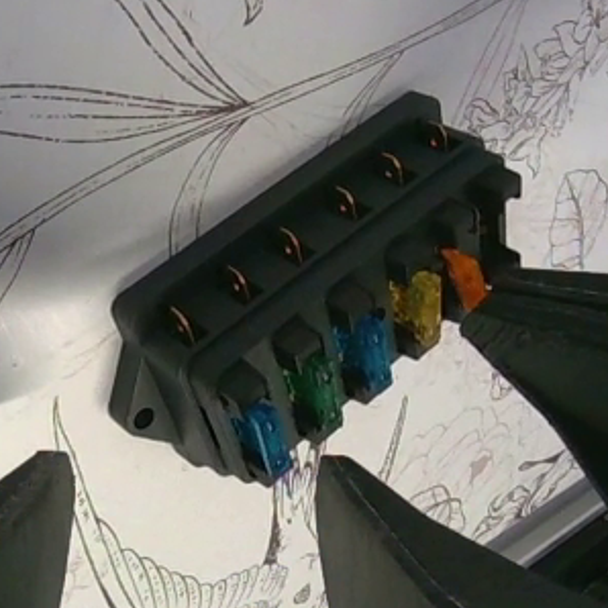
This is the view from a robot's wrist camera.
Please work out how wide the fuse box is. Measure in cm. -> 5.1 cm
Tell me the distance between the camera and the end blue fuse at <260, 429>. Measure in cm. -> 16.2 cm
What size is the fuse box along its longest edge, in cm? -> 10.3 cm
